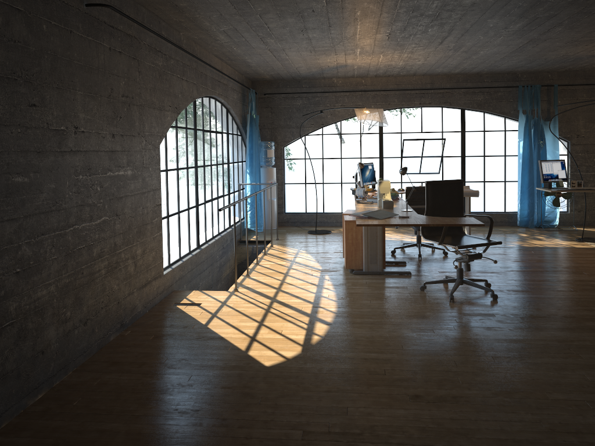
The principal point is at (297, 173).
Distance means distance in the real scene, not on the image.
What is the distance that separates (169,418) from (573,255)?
211 inches

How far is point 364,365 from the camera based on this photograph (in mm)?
3118

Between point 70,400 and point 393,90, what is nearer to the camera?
point 70,400

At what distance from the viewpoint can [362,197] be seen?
584 centimetres

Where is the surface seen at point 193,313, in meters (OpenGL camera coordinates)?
(-0.85, -1.14, -4.17)

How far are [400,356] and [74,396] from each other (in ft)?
6.29

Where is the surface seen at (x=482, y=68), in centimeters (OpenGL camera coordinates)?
(284, 160, -787)

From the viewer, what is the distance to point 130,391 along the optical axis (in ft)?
9.30

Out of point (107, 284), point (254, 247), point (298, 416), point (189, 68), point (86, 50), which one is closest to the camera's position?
point (298, 416)

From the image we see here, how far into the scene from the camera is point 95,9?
344 centimetres

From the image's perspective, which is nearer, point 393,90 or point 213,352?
point 213,352

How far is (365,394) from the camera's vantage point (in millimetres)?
2750

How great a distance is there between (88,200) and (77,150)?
0.34m

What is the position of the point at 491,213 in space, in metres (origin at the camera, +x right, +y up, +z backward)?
(3.22, -0.68, -8.51)

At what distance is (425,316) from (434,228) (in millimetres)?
1057

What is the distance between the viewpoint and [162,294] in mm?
4600

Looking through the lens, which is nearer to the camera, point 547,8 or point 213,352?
point 213,352

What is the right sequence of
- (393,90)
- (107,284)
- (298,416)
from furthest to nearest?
(393,90), (107,284), (298,416)

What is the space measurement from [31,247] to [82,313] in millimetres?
710

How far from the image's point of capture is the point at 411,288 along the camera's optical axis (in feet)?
15.7

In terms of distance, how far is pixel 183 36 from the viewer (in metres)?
5.27

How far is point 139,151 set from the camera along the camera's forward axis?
412 centimetres

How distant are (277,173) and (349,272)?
3.66m
